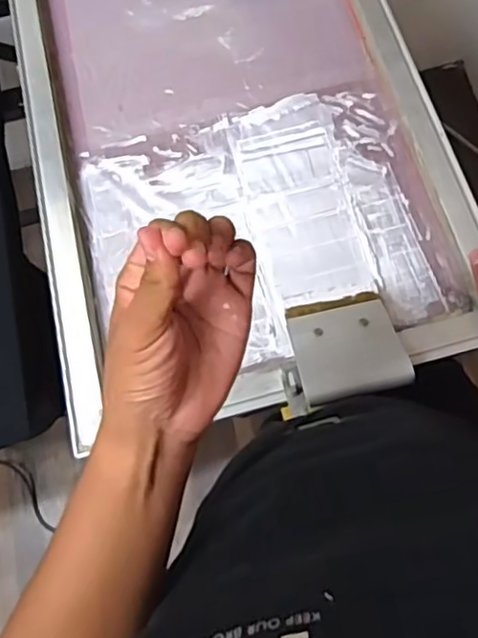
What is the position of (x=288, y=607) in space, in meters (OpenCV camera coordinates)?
(0.021, 0.120, 0.304)

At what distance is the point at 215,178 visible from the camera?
28.55 inches

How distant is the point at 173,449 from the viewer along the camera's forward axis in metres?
0.397

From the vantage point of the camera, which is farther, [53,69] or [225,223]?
[53,69]

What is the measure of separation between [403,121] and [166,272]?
485 mm

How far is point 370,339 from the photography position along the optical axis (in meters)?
0.624

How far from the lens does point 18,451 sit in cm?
154.8

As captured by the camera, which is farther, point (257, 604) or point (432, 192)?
point (432, 192)

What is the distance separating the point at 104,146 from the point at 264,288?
0.261 meters

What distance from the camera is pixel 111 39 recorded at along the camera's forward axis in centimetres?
77.7

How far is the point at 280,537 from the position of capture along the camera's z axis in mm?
376

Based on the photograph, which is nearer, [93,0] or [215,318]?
[215,318]

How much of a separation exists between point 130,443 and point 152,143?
0.449m

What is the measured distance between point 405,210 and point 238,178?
193 millimetres

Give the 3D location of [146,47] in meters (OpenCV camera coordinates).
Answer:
(-0.120, -0.350, 0.773)

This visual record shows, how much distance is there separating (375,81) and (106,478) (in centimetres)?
55.7

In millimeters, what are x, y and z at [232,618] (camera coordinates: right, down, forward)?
(-3, 127, 310)

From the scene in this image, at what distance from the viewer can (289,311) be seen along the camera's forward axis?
67.9 cm

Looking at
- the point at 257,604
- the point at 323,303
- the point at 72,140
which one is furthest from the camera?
the point at 72,140

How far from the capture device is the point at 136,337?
358 millimetres

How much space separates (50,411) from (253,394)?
8.96 inches

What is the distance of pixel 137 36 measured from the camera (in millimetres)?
777

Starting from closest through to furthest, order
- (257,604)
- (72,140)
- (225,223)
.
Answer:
(257,604)
(225,223)
(72,140)
